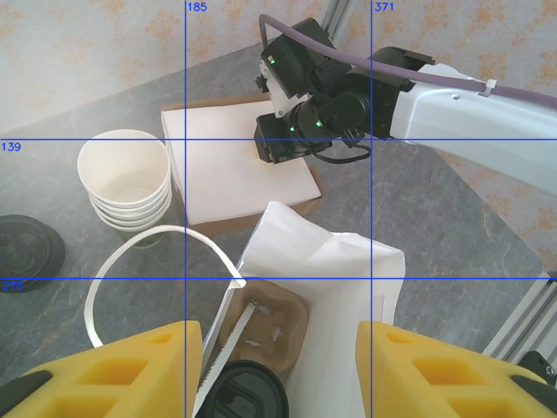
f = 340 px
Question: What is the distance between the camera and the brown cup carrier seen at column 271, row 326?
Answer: 468 millimeters

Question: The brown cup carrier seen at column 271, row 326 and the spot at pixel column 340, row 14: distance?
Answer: 699 millimeters

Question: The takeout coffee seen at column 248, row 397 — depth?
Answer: 321 millimeters

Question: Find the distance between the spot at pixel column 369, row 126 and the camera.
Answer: 334 millimeters

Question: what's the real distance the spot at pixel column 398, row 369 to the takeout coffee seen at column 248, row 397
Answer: 299 millimeters

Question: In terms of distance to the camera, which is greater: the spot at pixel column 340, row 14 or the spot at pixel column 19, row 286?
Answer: The spot at pixel column 340, row 14

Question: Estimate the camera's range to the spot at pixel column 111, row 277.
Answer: 457 millimeters

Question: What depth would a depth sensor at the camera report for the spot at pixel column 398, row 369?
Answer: 65 millimeters

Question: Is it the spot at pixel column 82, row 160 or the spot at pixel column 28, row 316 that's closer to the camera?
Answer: The spot at pixel column 82, row 160

